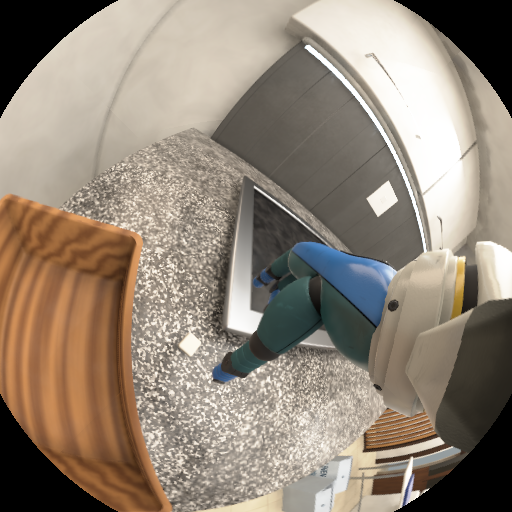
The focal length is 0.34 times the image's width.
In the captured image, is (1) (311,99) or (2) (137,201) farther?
(1) (311,99)

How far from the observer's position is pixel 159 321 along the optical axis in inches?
9.99

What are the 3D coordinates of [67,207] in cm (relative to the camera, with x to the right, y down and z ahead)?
(-39.6, -10.2, 20.3)

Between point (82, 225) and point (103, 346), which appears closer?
point (82, 225)

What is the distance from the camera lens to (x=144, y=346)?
0.21 meters

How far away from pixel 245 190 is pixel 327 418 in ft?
2.69

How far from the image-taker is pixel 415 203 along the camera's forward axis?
3.721 feet

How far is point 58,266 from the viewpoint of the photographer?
0.504ft

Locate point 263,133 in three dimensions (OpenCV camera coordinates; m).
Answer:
(0.047, -0.763, 0.907)

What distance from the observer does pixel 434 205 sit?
1025 millimetres

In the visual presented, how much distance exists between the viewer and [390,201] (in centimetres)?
119.1

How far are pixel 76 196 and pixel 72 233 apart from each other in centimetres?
21.1

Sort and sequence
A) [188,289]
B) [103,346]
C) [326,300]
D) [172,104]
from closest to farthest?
1. [326,300]
2. [103,346]
3. [188,289]
4. [172,104]

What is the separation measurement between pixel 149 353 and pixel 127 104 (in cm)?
157.2

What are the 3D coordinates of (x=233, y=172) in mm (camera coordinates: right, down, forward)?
(-113, -418, 806)

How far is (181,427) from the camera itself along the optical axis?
6.33 inches

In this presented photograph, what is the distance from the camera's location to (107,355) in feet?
0.52

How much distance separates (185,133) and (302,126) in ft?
2.30

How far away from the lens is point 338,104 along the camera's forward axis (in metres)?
0.71

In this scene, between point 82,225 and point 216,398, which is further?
point 216,398

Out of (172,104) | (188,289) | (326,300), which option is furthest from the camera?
(172,104)

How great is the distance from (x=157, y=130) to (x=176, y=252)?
3.923 feet

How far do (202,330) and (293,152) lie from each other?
3.710ft
